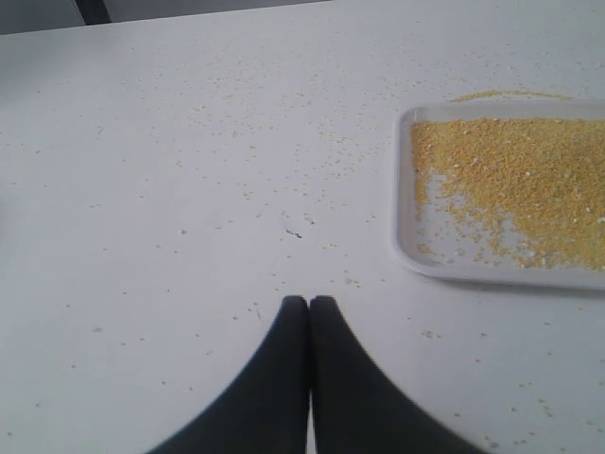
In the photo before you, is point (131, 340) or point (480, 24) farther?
point (480, 24)

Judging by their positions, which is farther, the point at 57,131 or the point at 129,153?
the point at 57,131

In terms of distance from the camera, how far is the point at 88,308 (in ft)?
1.00

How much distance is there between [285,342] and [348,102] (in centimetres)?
39.1

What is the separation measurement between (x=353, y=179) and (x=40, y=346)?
24.4 centimetres

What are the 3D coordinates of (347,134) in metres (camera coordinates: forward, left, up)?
(0.418, -0.041, 0.064)

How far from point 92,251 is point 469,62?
1.313 ft

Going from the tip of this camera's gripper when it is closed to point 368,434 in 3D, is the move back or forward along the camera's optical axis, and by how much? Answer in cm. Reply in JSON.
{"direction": "back", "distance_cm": 5.7}

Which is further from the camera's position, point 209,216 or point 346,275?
point 209,216

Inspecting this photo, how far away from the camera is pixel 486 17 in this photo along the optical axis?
557 mm

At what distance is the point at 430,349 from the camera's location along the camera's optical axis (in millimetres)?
259

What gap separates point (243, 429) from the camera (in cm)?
6.4

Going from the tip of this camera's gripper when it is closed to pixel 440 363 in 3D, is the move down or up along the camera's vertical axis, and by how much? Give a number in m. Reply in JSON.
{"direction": "down", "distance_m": 0.053}

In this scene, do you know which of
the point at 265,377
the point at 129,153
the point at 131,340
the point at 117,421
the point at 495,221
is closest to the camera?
the point at 265,377

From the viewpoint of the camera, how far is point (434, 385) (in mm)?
244

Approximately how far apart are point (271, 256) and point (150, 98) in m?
0.28

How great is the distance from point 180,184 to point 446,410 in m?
0.26

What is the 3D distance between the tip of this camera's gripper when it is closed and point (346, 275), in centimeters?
18.5

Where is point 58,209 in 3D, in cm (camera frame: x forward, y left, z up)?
(38.6, 20.0, -0.3)

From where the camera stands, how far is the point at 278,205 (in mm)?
359

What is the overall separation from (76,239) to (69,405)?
0.14 metres

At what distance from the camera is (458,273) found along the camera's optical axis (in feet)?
0.95

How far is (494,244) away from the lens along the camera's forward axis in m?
0.30

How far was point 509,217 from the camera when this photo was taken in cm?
31.9

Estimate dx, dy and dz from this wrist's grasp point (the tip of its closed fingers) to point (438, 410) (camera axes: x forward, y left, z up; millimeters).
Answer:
(115, -67, -70)

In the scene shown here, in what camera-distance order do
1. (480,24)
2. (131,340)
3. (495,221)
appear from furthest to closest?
(480,24) > (495,221) > (131,340)

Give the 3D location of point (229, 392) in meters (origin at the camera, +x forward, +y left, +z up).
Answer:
(0.075, 0.012, -0.030)
